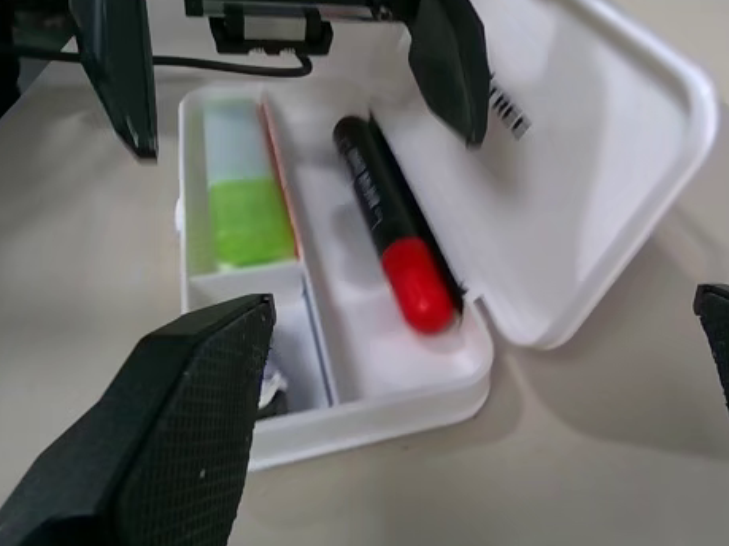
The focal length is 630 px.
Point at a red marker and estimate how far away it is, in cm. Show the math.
Pixel: (391, 216)
Opposite edges: (372, 233), (420, 215)
Span in pixels = √((420 - 372)² + (233 - 215)²) = 51 px
True span ≈ 2.0 cm
Depth = focal length · true span / span in pixels = 630 · 2.0 / 51 = 24.7 cm
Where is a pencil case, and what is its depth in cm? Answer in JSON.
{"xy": [364, 327], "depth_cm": 21.7}
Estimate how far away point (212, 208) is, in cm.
23.6
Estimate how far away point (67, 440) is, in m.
0.061
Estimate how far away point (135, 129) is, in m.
0.144
